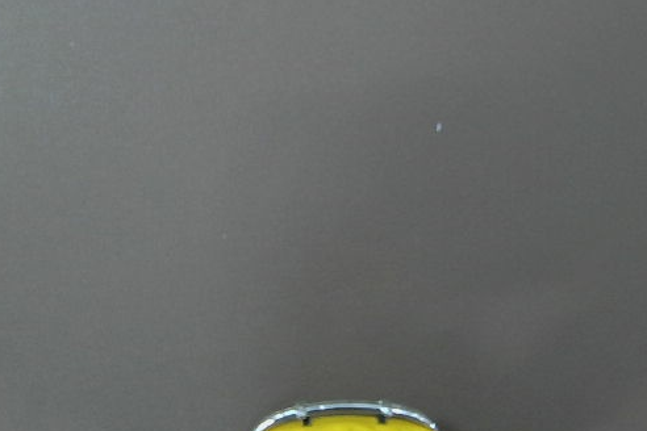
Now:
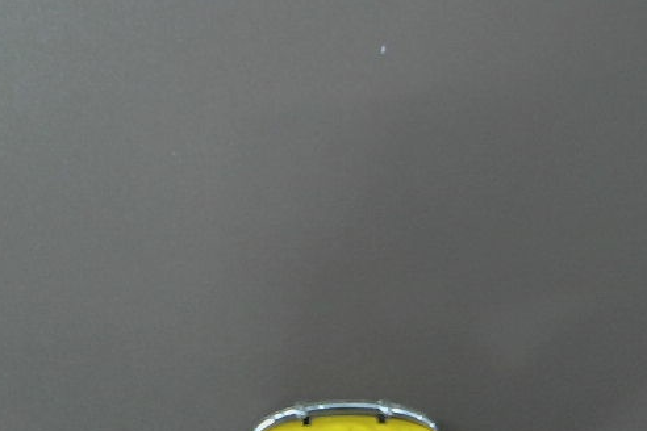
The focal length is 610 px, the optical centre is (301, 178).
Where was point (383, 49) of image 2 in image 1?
[437, 125]
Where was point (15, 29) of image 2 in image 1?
[59, 104]
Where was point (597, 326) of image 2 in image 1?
out of view
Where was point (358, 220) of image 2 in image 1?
[413, 304]
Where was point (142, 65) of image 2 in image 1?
[190, 141]
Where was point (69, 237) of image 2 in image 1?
[117, 320]
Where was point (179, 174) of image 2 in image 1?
[229, 255]
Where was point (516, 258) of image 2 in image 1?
[575, 344]
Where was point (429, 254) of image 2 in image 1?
[486, 340]
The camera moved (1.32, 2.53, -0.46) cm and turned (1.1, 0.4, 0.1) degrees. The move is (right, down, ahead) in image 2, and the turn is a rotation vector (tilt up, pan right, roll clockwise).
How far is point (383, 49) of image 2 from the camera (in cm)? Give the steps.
Same point in image 1: (437, 125)
Lens distortion: small
With the camera's turn undone = (437, 125) rotated by (-1.1, -0.4, -0.1) degrees = (432, 137)
Parallax in y = 137 - 49 = 88 px
Pixels from centre = 137 - 178 = -41 px
Depth = (focal length * move down - pixels from centre * move ahead) / parallax = (610 * 2.53 - (-41) * (-0.46)) / 88 = (1543.3 - 18.86) / 88 = 1524.44 / 88 = 17.3 cm
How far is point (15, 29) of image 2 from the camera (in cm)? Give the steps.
Same point in image 1: (59, 104)
Lens distortion: small
With the camera's turn undone = (59, 104) rotated by (-1.1, -0.4, -0.1) degrees = (54, 116)
Parallax in y = 116 - 29 = 87 px
Pixels from centre = 116 - 178 = -62 px
Depth = (focal length * move down - pixels from centre * move ahead) / parallax = (610 * 2.53 - (-62) * (-0.46)) / 87 = (1543.3 - 28.52) / 87 = 1514.78 / 87 = 17.4 cm
